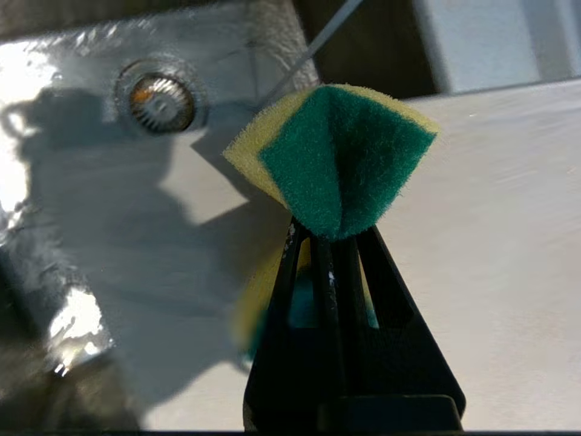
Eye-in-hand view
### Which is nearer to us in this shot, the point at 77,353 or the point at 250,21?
point at 77,353

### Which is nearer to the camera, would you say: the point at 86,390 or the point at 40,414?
point at 40,414

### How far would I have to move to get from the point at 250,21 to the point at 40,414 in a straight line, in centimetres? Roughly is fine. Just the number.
54

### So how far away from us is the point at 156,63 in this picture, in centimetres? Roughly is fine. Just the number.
52

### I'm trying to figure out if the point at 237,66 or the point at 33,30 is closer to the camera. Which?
point at 33,30

